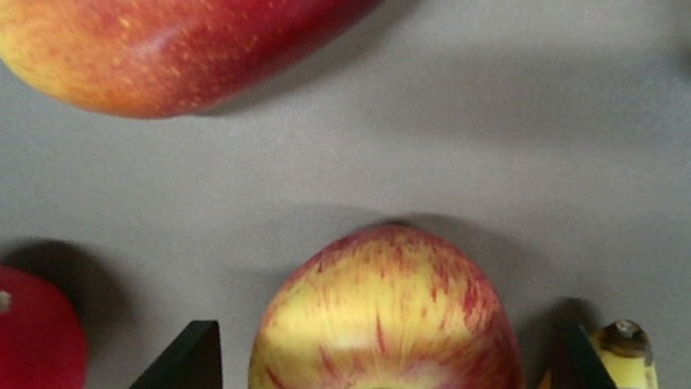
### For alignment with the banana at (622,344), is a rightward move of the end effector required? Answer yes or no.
Yes

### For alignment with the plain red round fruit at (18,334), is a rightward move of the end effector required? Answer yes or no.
No

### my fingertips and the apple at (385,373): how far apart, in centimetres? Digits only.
3.7

